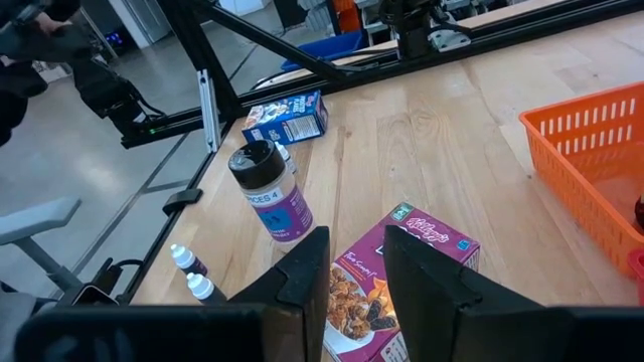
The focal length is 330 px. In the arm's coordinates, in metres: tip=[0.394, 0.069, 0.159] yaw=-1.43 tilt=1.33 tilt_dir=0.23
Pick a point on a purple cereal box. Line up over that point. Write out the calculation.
Purple cereal box: at (368, 259)
Going straight down, the gripper lands: below the image
Gap right in the image ≈ -0.015 m
Gap up in the image ≈ 0.085 m
Image right, in the arm's axes = (cos(yaw), sin(yaw)) = (cos(-1.43), sin(-1.43)) = (0.140, -0.990)
Image up, in the arm's axes = (-sin(yaw), cos(yaw)) = (0.990, 0.140)
Move = gap right × image right + gap up × image up = -0.015 × (0.140, -0.990) + 0.085 × (0.990, 0.140) = (0.082, 0.027) m
New position = tip + move = (0.394, 0.069) + (0.082, 0.027) = (0.476, 0.096) m
Length of the move = √(0.082² + 0.027²) = 0.086 m
Lined up before moving (within 0.02 m)? 0.086 ≥ 0.02, so no
